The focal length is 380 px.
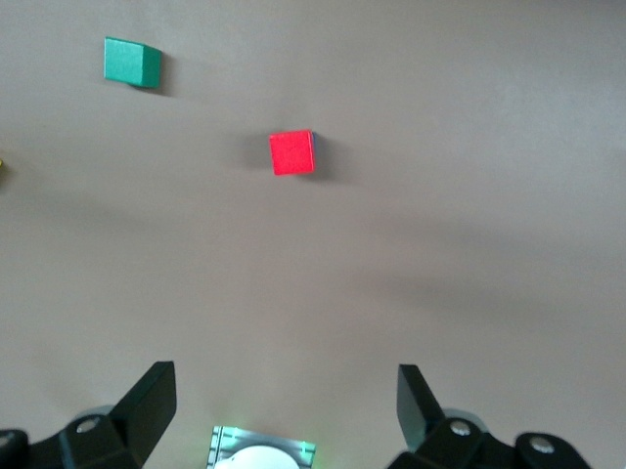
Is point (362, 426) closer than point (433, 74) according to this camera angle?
No

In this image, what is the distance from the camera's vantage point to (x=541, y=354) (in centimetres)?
63.4

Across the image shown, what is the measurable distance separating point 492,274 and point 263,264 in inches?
14.15

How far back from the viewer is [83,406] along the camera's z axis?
0.68m

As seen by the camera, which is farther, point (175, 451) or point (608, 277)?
point (175, 451)

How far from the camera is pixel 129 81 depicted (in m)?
0.47

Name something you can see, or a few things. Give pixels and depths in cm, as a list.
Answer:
- red block (291, 152): 46.0 cm

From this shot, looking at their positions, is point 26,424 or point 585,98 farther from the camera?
point 26,424

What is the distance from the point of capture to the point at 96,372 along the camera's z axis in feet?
2.16

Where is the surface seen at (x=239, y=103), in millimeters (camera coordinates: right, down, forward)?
(-106, -184, 523)

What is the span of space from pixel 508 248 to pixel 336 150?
303 mm

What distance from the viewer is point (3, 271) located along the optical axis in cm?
60.2

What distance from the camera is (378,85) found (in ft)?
1.69

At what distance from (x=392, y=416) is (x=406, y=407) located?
2.007 ft

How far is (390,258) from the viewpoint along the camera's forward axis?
0.59 meters

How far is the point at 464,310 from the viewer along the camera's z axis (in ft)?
2.01

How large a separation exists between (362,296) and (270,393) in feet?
0.80

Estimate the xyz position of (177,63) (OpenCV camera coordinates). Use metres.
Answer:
(-0.187, -0.233, 0.509)
